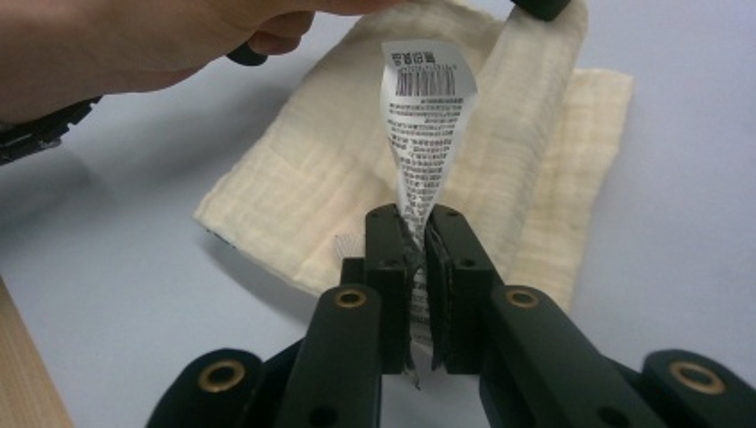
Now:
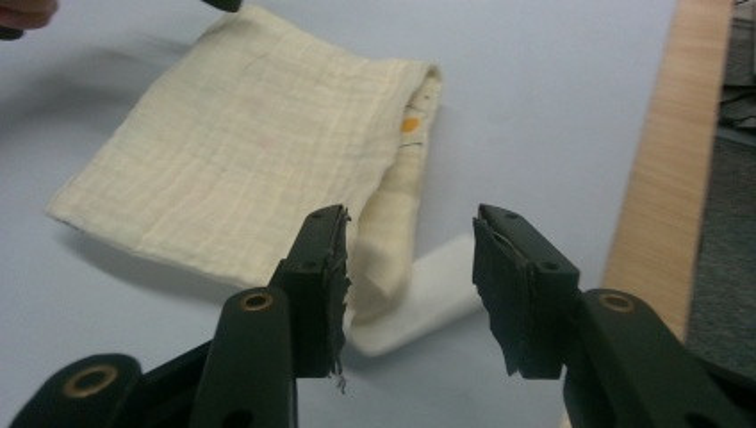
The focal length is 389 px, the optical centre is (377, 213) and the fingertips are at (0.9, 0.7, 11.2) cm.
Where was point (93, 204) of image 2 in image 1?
[247, 216]
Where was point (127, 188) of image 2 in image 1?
[284, 198]
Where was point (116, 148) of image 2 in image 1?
[271, 149]
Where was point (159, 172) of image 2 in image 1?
[319, 179]
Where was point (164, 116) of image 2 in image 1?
[320, 108]
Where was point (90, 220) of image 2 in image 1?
[243, 235]
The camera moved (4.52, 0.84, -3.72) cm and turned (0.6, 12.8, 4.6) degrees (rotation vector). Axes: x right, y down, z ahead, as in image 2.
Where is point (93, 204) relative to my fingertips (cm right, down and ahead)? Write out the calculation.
Match in image 1: (247, 216)
Lens distortion: small
With the camera's turn undone = (247, 216) rotated by (-0.6, -12.8, -4.6) degrees = (142, 236)
Parallax in x = 142 - 93 = 49 px
Pixels from centre = 142 - 377 = -235 px
Depth = (focal length · move right - pixels from centre · move ahead) / parallax = (389 · 4.52 - (-235) · (-3.72)) / 49 = (1758.28 - 874.2) / 49 = 884.08 / 49 = 18.0 cm
Right of the camera ≈ -13.3 cm
Down from the camera ≈ -0.4 cm
From the fingertips = (right, down, depth) - fingertips = (-13.3, -0.4, 18.0) - (0.9, 0.7, 11.2) = (-14.2, -1.1, 6.8) cm
Would closing now pinch that exact spot? no
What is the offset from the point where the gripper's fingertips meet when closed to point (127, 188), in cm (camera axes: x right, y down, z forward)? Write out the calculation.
Match in image 1: (284, 198)
Lens distortion: small
With the camera's turn undone = (284, 198) rotated by (-0.6, -12.8, -4.6) degrees = (184, 213)
Parallax in x = 184 - 127 = 57 px
Pixels from centre = 184 - 377 = -193 px
Depth = (focal length · move right - pixels from centre · move ahead) / parallax = (389 · 4.52 - (-193) · (-3.72)) / 57 = (1758.28 - 717.96) / 57 = 1040.32 / 57 = 18.3 cm
Right of the camera = (x - centre x) · depth / focal length = (127 - 377) · 18.3 / 389 = -11.8 cm
Down from the camera = (y - centre y) · depth / focal length = (188 - 213) · 18.3 / 389 = -1.2 cm
From the fingertips = (right, down, depth) - fingertips = (-11.8, -1.2, 18.3) - (0.9, 0.7, 11.2) = (-12.7, -1.9, 7.1) cm
Would closing now pinch that exact spot? no
